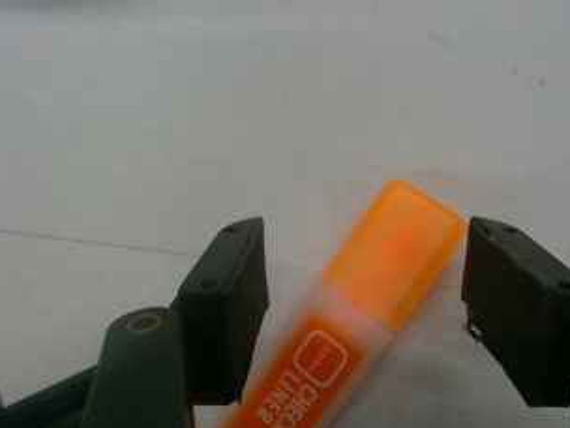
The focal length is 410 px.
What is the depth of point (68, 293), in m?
0.14
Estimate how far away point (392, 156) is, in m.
0.14
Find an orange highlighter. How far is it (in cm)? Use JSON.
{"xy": [351, 316], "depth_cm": 10.8}
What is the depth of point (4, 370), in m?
0.14
